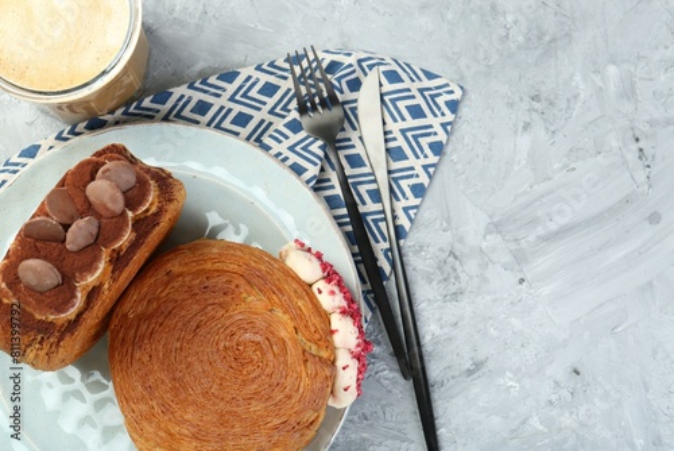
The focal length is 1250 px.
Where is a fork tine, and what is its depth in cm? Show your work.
Position in the image: (316, 80)
Edges: (305, 47), (325, 110)
Span in the image = √((325 − 305)² + (110 − 47)²) = 66 px
Real span ≈ 3.8 cm
Distance = focal length × real span ÷ span in the image = 1250 × 3.8 ÷ 66 = 72.0 cm
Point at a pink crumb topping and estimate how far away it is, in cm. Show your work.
Position in the image: (345, 311)
Edges: (298, 239), (361, 393)
Span in the image = √((361 − 298)² + (393 − 239)²) = 166 px
Real span ≈ 9.1 cm
Distance = focal length × real span ÷ span in the image = 1250 × 9.1 ÷ 166 = 68.5 cm
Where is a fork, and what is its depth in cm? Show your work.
Position in the image: (328, 133)
Edges: (303, 49), (409, 378)
Span in the image = √((409 − 303)² + (378 − 49)²) = 346 px
Real span ≈ 20.3 cm
Distance = focal length × real span ÷ span in the image = 1250 × 20.3 ÷ 346 = 73.3 cm
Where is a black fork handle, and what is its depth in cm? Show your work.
Position in the image: (371, 265)
Edges: (330, 143), (409, 378)
Span in the image = √((409 − 330)² + (378 − 143)²) = 248 px
Real span ≈ 14.4 cm
Distance = focal length × real span ÷ span in the image = 1250 × 14.4 ÷ 248 = 72.6 cm
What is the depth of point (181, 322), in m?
0.67
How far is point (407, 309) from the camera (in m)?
0.74
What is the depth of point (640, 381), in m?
0.76
